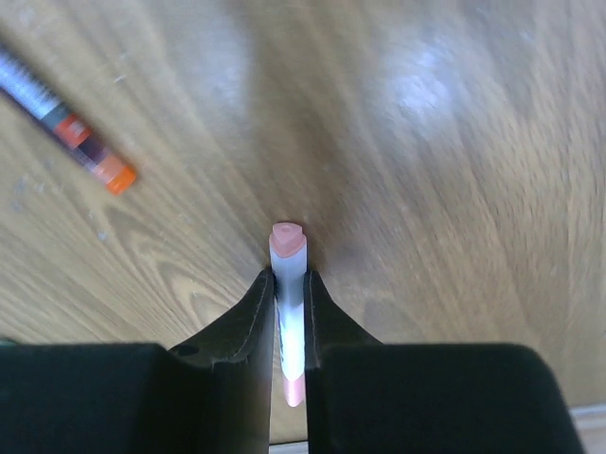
Could you estimate how far point column 318, row 341 is from the camera in centimeters?
7.8
Is point column 418, row 93 nearer the camera than point column 90, row 180 is? (Y/N)
Y
Along the viewing direction, how far away is point column 324, row 135 in centimeters?
11.1
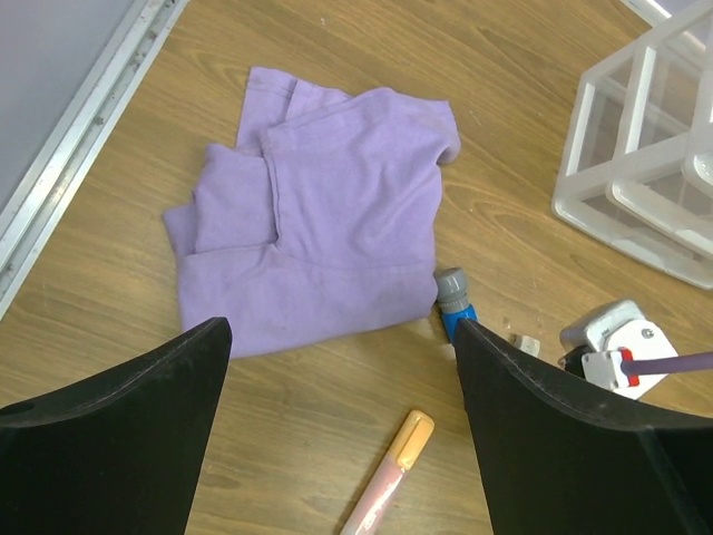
Could you estimate how far point column 198, row 60 is from the camera in centimeters?
33.5
Is point column 464, row 214 nearer the camera than point column 323, row 488 is? (Y/N)
N
Along the viewing direction, how far away is point column 431, row 483 in centimeters?
36.9
